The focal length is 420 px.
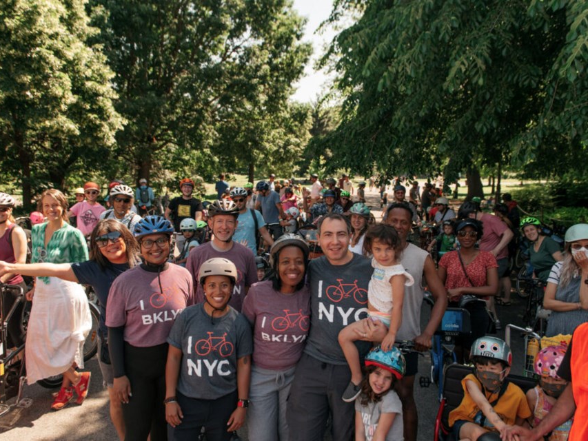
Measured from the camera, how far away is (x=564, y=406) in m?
2.44

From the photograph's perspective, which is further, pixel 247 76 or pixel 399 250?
pixel 247 76

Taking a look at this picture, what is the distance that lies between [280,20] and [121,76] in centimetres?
837

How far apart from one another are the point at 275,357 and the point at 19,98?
12762 mm

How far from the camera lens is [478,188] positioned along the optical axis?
1813cm

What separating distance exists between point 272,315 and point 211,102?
1931cm

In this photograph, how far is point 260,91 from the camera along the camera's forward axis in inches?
814

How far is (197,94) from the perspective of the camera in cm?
1977

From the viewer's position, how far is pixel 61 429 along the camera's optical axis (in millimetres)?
4161

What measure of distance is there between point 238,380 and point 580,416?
2075 mm

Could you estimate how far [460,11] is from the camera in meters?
6.06

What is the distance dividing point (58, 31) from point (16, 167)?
7.34 metres

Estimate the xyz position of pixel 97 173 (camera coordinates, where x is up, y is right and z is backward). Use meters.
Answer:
(2.47, -10.42, -22.58)

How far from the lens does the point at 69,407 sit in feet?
14.9

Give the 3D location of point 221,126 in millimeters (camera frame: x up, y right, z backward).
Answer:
(4849, -3725, -21818)

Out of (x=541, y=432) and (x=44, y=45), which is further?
(x=44, y=45)

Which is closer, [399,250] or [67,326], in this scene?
[399,250]

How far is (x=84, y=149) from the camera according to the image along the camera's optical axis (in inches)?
668

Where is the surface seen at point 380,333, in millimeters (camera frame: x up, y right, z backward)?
(-772, 591, -2879)

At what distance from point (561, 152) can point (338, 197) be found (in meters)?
5.89

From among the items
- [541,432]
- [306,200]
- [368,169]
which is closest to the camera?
[541,432]

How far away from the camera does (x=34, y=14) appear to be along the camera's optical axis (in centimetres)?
1184

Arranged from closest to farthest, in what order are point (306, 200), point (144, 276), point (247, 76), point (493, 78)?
1. point (144, 276)
2. point (493, 78)
3. point (306, 200)
4. point (247, 76)
